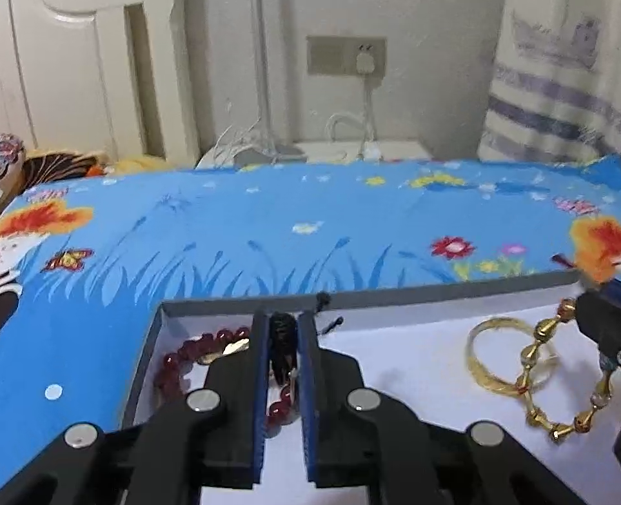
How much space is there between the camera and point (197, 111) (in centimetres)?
85.1

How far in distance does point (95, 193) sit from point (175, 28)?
0.498 m

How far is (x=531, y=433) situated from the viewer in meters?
0.177

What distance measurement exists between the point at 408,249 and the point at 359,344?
4.48 inches

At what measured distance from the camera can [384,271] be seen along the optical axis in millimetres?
297

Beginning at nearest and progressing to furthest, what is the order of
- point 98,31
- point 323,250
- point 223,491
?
point 223,491
point 323,250
point 98,31

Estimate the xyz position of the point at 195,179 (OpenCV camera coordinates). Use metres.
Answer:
(-0.122, -0.077, 0.406)

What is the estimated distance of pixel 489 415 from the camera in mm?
190

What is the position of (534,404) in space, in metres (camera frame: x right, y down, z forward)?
(0.127, 0.087, 0.188)

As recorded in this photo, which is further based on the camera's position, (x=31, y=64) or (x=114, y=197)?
(x=31, y=64)

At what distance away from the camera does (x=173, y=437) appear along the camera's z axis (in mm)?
62

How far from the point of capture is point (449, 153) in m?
0.933

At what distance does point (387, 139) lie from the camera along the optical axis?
2.987 ft

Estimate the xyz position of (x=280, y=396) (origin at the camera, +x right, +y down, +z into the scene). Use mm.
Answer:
(-14, 74, 194)

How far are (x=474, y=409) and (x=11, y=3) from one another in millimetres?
1113

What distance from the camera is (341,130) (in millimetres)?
895

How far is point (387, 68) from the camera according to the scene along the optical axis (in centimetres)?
81.2

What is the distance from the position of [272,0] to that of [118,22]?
13.22 inches

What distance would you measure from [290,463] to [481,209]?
0.299 meters

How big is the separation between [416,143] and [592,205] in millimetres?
572

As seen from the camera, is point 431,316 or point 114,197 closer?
point 431,316

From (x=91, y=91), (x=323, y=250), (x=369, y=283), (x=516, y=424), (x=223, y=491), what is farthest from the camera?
(x=91, y=91)

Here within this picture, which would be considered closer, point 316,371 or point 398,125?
point 316,371
